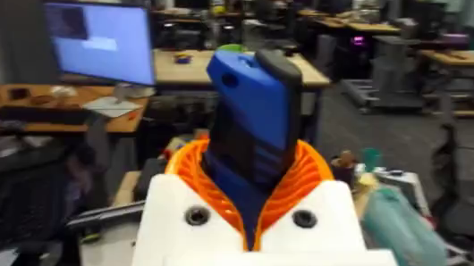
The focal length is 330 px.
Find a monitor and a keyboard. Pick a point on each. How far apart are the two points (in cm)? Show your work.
Monitor: at (99, 35), depth ≈ 162.6 cm
Keyboard: at (38, 115), depth ≈ 161.8 cm
Difference in the image plane ≈ 50.3 cm
Depth difference = 162.6 - 161.8 = 0.8 cm
Straight-line distance = √(difference in the image plane² + depth difference²) = √(50.3² + 0.8²) = 50.3 cm
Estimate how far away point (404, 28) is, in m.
4.20
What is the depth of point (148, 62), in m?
1.58
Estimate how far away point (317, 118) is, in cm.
249.6
